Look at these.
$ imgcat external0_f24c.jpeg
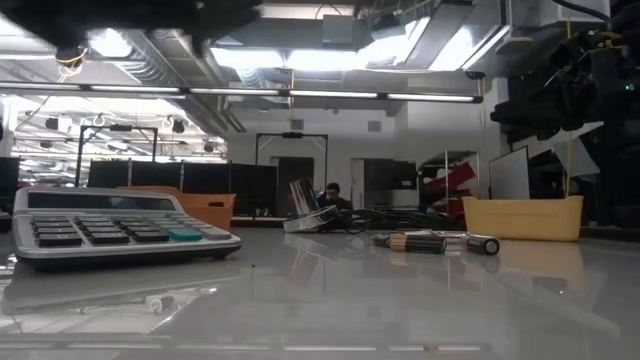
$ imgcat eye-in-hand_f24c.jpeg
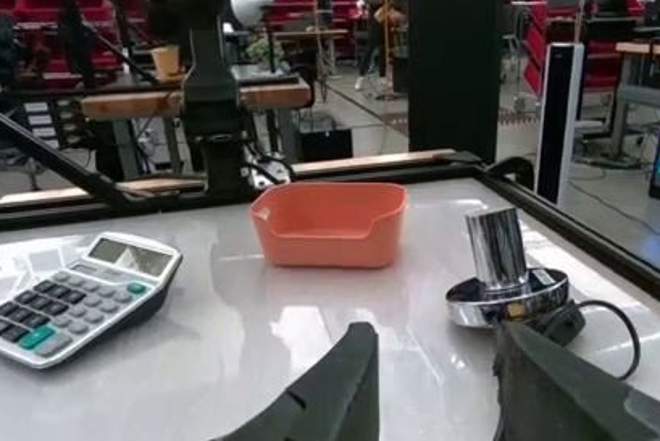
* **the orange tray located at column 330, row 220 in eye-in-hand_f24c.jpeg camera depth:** 60 cm
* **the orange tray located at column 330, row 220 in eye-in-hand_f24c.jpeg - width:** 15 cm
